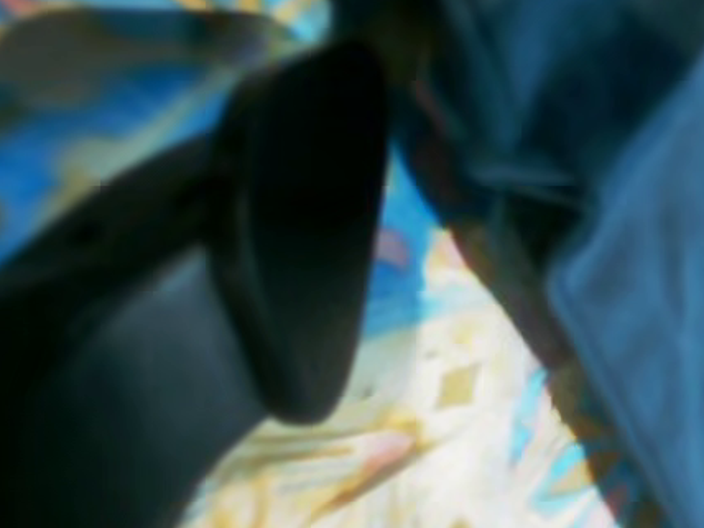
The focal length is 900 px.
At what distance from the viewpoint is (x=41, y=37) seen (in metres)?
0.12

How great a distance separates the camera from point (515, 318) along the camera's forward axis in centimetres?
15.7

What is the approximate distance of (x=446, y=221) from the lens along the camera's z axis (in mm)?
145

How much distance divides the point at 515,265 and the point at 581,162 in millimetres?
21

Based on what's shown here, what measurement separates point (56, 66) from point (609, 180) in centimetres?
8.0

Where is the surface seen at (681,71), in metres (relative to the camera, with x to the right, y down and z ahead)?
(0.051, -0.030, 0.133)

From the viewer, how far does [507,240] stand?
15.0 cm

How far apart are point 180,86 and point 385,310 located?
4.6 cm

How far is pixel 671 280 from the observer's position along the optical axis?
0.498 feet

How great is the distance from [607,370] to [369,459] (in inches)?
1.74

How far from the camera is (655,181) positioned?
0.14 metres

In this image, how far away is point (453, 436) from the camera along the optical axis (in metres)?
0.16

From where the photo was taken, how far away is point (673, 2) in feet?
0.43

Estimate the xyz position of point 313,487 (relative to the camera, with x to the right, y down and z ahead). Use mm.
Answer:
(-4, 34, 151)

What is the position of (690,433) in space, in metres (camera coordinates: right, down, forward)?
(0.065, 0.034, 0.171)

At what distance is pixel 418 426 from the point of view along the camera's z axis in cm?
15.6

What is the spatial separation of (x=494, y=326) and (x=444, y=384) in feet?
0.04
